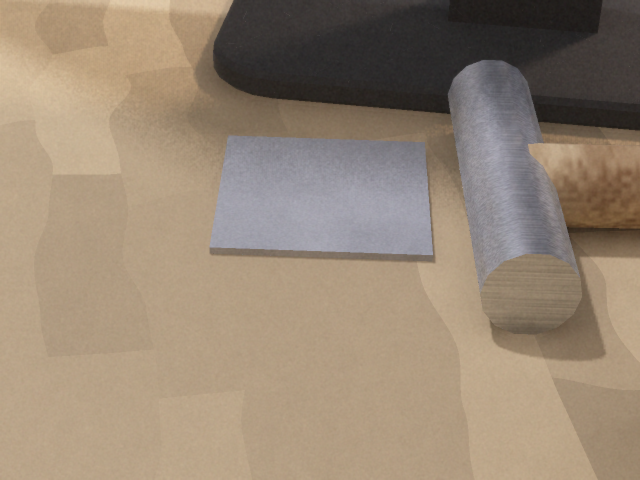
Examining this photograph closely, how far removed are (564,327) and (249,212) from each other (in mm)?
101

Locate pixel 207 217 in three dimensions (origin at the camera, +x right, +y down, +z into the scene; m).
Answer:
(-0.034, -0.007, 0.405)

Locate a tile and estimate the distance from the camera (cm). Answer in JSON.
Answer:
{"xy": [323, 199], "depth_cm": 41.1}

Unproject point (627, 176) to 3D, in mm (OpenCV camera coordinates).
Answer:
(89, -18, 388)

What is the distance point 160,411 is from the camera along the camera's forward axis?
0.333 m

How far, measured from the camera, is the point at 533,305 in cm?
35.6

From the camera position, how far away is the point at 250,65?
0.466 meters

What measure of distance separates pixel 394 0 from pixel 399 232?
147 mm

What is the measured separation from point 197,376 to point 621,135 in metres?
0.185

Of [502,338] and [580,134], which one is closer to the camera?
[502,338]

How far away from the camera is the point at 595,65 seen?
473 millimetres

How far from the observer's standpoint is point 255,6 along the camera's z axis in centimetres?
50.6

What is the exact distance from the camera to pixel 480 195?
38.0 cm

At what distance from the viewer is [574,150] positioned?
0.393 meters

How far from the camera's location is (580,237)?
40.1cm

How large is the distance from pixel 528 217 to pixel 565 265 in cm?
1.9

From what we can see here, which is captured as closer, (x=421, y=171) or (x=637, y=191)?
(x=637, y=191)

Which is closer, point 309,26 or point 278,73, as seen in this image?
point 278,73
